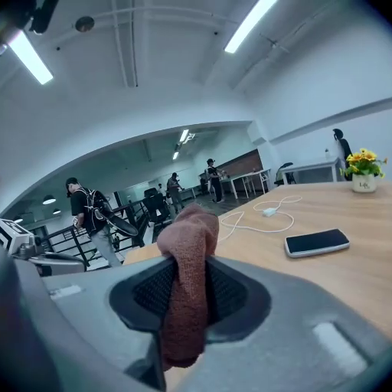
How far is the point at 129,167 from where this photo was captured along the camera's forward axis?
4.608 meters

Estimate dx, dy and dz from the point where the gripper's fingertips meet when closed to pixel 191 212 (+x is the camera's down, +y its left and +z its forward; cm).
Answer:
(-3.5, -0.6, 3.1)

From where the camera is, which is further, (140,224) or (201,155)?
(201,155)

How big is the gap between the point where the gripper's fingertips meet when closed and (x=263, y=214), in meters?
0.493

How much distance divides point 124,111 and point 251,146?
3499 millimetres

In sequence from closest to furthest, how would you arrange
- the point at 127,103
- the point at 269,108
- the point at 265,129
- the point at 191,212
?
the point at 191,212
the point at 127,103
the point at 269,108
the point at 265,129

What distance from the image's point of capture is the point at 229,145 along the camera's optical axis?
4187 mm

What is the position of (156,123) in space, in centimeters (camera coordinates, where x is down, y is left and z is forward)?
(-137.4, 73.6, 191.9)

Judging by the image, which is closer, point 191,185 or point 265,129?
point 265,129

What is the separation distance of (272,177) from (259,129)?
1.361 metres

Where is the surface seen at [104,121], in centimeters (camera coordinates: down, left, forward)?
(-141.2, 170.0, 159.5)

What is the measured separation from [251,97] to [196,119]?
1.937 metres

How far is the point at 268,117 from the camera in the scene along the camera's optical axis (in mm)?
2377

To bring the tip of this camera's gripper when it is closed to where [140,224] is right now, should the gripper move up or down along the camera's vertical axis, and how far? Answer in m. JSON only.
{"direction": "down", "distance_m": 0.623}

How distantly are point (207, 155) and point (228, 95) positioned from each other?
10.000ft

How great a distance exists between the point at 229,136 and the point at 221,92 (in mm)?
1792

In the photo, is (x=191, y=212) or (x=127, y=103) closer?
(x=191, y=212)

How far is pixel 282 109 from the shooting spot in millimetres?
1942

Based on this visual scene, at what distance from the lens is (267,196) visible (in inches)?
28.12

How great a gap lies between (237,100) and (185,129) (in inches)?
69.16

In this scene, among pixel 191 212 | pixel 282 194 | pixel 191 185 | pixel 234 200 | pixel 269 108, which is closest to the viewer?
pixel 191 212

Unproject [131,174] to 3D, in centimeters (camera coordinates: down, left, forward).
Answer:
(-93.8, 284.9, 465.5)

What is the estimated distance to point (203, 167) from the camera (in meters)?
5.328

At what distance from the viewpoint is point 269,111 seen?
2259 mm

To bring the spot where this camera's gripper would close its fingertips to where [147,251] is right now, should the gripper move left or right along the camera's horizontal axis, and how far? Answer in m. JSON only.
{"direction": "left", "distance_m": 0.215}

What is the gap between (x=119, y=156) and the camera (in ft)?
14.498

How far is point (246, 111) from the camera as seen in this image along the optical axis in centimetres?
259.8
